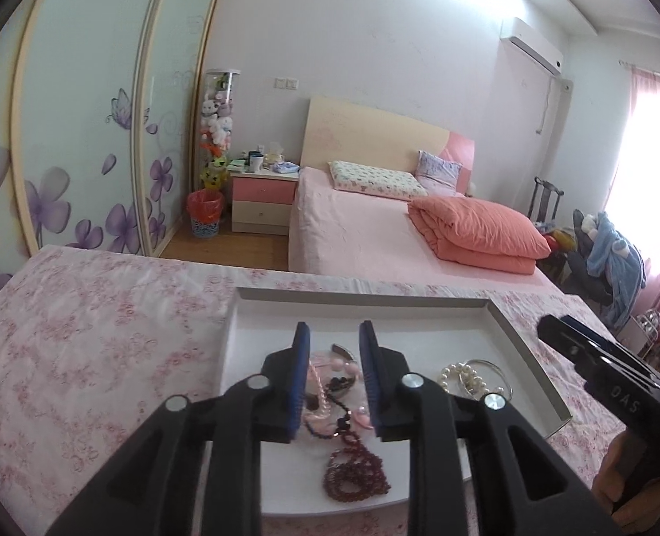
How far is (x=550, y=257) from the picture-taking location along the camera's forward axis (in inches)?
70.69

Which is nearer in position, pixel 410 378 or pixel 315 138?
pixel 410 378

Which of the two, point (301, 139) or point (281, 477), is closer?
point (281, 477)

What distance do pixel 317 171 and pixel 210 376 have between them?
1.95m

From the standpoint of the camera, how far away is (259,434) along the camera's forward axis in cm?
6.2

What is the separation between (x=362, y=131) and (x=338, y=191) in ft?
2.15

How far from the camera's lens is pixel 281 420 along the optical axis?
0.214ft

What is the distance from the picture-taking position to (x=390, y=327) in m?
0.30

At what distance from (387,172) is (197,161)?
151.7cm

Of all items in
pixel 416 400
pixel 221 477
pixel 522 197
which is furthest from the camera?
pixel 522 197

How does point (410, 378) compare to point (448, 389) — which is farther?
point (448, 389)

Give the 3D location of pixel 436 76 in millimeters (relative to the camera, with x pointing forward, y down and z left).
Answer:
(1741, -1604, -884)

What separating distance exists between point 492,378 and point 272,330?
0.25 meters

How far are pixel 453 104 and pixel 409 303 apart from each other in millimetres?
2362

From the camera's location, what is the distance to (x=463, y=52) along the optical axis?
1598 millimetres

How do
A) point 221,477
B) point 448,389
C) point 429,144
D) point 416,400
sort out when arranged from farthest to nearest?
point 429,144, point 448,389, point 416,400, point 221,477

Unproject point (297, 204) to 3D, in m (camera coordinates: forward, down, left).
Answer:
(1.604, -0.381, 0.197)

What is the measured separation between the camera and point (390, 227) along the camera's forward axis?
1.37 m

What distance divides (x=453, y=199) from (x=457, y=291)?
108.6 centimetres

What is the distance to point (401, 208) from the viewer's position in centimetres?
164.0

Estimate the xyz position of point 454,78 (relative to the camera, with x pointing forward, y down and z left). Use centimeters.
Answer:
(174.8, -163.6, -106.7)

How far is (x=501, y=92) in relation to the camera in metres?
1.81

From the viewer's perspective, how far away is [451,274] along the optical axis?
109.5cm
